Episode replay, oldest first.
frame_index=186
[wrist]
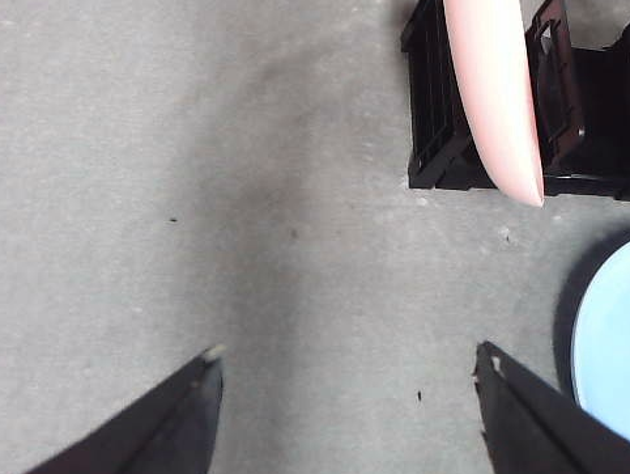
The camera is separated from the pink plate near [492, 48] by 26.9 cm.
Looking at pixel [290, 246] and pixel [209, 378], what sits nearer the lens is pixel [209, 378].
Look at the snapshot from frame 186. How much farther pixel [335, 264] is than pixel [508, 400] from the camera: 27.1 cm.
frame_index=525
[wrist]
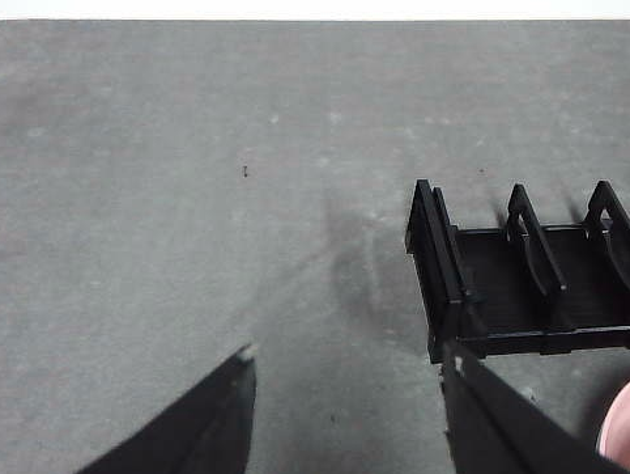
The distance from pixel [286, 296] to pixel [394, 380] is 11.0 cm.
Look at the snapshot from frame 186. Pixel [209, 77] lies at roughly 39.3 cm from the camera.
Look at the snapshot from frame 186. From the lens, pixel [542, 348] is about 37.5 cm away.
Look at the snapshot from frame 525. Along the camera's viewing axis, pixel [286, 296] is 48.3 cm out.
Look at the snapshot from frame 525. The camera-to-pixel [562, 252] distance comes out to 49.6 cm.
